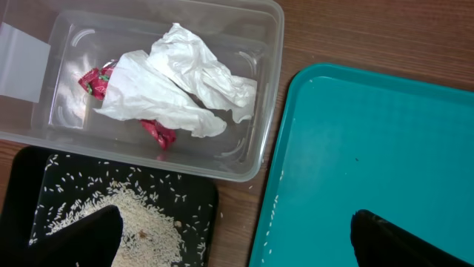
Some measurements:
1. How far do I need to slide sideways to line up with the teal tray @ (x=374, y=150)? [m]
Right 0.185 meters.
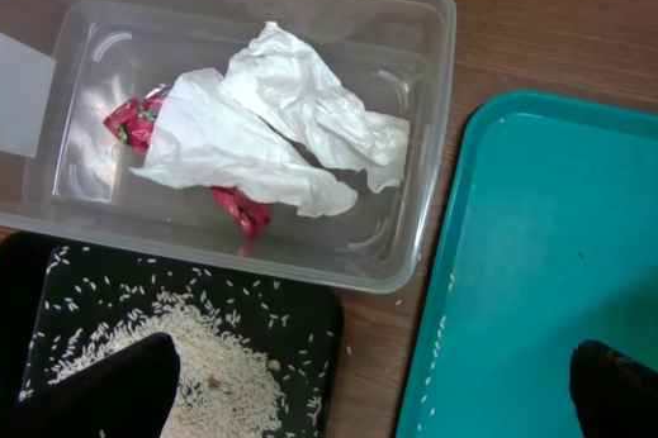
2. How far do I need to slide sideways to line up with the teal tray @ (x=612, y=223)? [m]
Right 0.188 meters.
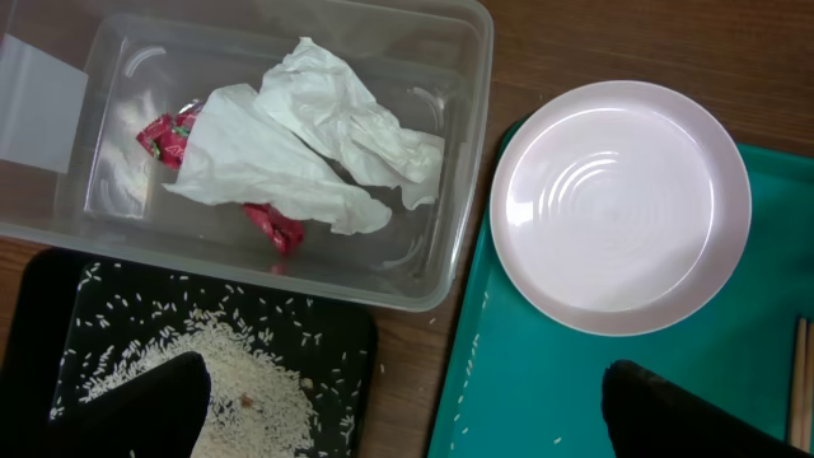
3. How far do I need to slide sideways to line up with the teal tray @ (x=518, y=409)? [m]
Right 0.086 meters.
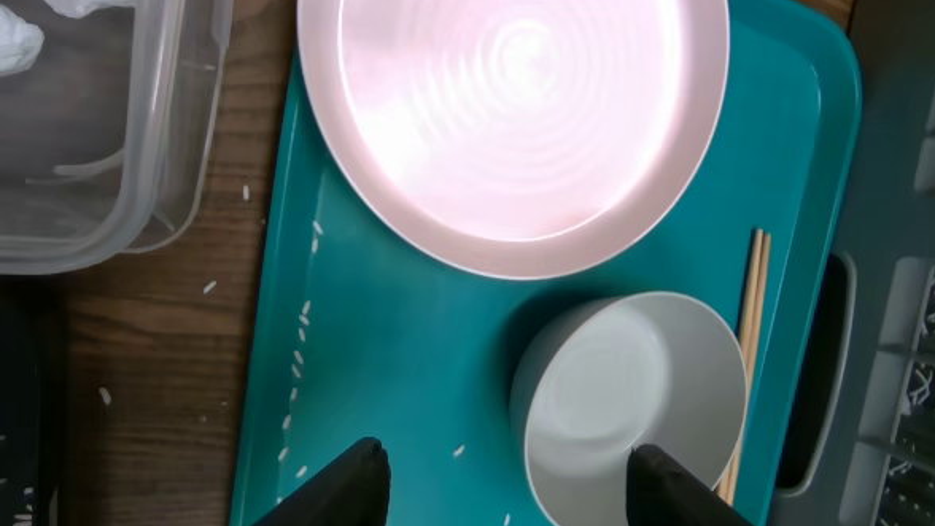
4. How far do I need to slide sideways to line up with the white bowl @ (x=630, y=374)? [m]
Right 0.064 meters.
